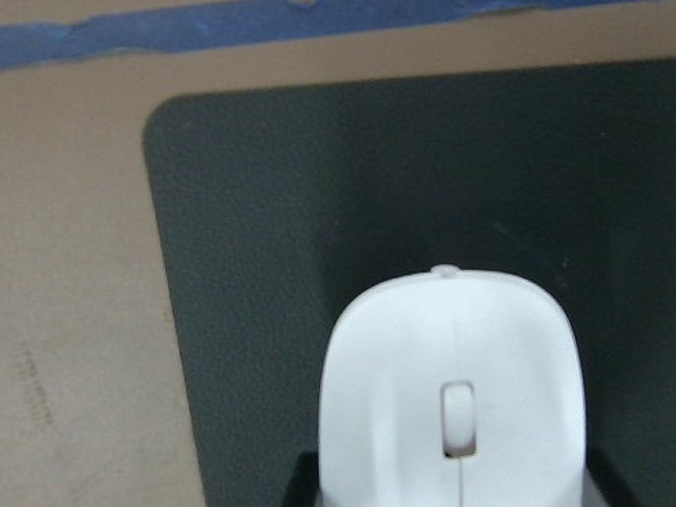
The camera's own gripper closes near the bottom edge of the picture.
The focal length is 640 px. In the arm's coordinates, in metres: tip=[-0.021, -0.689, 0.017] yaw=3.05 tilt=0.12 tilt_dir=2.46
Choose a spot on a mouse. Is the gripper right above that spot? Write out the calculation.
Mouse: pixel (452, 425)
Going straight down, the gripper lands at: (449, 482)
Offset right in the image: about -0.002 m
Offset up in the image: about 0.025 m
Image right, in the arm's axes = (cos(yaw), sin(yaw)) = (cos(3.05), sin(3.05)) = (-0.996, 0.091)
Image up, in the arm's axes = (-sin(yaw), cos(yaw)) = (-0.091, -0.996)
Move = offset right * image right + offset up * image up = -0.002 * (-0.996, 0.091) + 0.025 * (-0.091, -0.996) = (0.000, -0.025) m
Goal = tip + move = (-0.021, -0.689) + (0.000, -0.025) = (-0.021, -0.714) m
Distance to move = sqrt(0.000^2 + (-0.025)^2) = 0.025 m
Lined up (within 0.02 m)? 0.025 >= 0.02, so no
